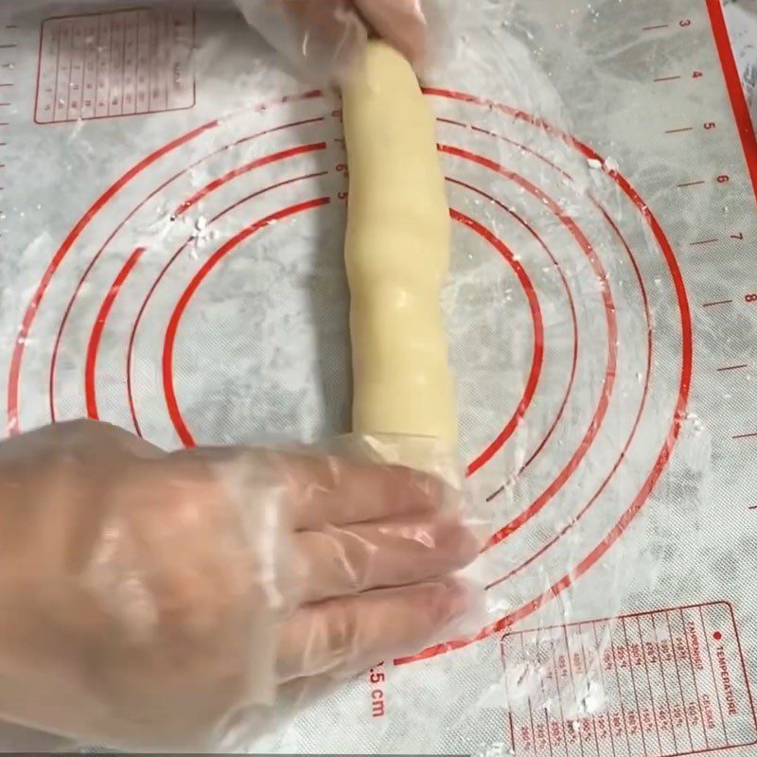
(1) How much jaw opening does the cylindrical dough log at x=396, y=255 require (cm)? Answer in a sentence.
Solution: The cylindrical dough log at x=396, y=255 measures 3.5 centimeters across.
